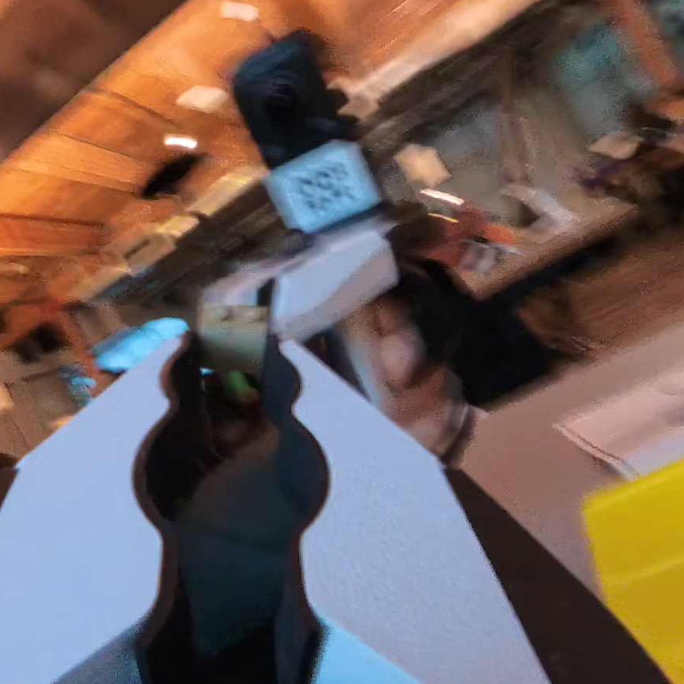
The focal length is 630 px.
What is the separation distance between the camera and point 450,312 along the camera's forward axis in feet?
0.892

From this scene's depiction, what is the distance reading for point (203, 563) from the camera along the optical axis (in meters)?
0.404

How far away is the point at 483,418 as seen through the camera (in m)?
0.771

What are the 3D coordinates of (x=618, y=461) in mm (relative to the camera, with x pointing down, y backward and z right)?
(86, -460, 181)

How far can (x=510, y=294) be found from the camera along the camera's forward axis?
6.045 ft

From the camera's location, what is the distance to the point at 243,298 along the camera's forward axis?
178 millimetres

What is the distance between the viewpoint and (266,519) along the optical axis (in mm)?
388

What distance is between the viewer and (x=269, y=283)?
0.584ft

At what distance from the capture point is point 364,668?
0.066 m

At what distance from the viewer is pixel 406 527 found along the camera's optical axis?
3.34 inches
